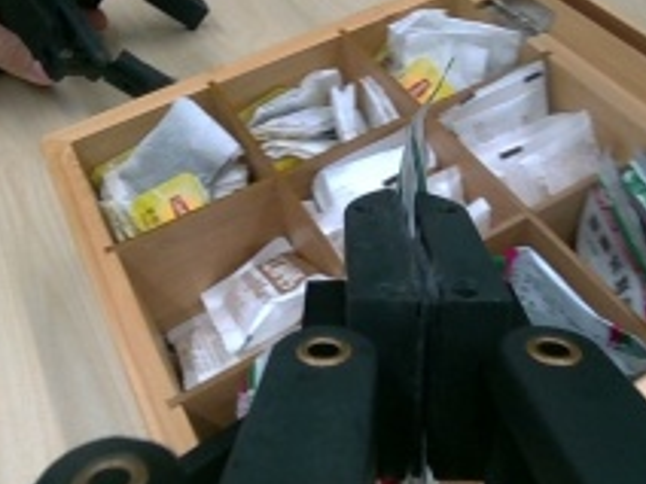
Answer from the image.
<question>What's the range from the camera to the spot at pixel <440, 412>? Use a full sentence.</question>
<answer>The spot at pixel <440, 412> appears at a camera distance of 8.0 centimetres.</answer>
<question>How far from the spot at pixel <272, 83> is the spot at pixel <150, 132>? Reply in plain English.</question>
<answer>Straight-line distance, the spot at pixel <150, 132> to the spot at pixel <272, 83>: 6.3 centimetres.</answer>
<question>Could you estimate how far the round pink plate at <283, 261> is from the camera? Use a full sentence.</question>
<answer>This image doesn't seem to have a round pink plate in it.</answer>
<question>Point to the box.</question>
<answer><77, 181></answer>
